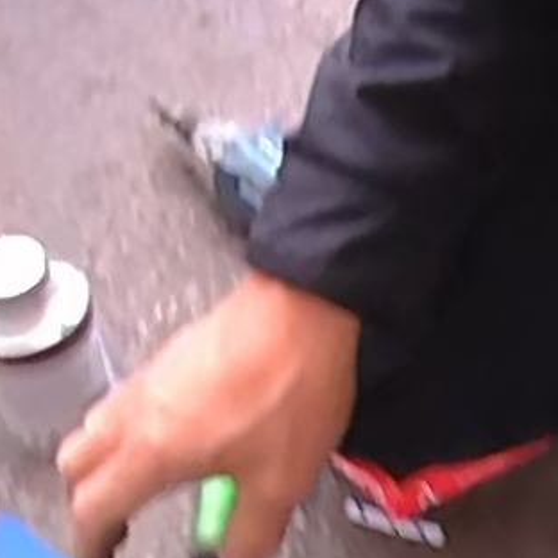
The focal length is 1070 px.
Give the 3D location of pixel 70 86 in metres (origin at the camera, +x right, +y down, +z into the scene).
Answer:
(-0.170, -0.159, 0.914)

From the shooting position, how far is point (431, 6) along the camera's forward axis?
398 millimetres

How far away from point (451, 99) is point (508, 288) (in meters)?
0.083

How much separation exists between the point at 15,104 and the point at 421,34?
56.0 centimetres

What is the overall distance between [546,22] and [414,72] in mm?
52

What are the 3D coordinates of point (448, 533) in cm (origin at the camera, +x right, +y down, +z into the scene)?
(8.8, 13.4, 55.1)

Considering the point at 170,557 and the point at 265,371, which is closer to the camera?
the point at 265,371

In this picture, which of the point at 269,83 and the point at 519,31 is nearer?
the point at 519,31

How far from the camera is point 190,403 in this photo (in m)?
0.424

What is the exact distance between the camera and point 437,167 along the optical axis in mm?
400

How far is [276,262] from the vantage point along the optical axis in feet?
1.356

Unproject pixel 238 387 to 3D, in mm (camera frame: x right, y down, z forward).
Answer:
(-15, 42, 415)

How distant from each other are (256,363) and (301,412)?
0.026 m

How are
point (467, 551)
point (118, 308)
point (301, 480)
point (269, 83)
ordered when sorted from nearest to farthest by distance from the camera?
point (301, 480) → point (467, 551) → point (118, 308) → point (269, 83)

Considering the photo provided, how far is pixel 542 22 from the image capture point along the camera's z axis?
14.91 inches

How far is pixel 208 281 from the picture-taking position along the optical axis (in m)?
0.713

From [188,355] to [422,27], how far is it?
0.162 metres

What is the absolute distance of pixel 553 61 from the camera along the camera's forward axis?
1.259 ft

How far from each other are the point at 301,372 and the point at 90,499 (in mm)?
107

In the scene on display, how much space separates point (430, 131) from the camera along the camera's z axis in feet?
1.304

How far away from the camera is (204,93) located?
0.895 metres

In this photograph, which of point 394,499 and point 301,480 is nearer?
point 301,480

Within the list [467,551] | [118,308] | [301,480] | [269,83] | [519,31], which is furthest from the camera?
[269,83]
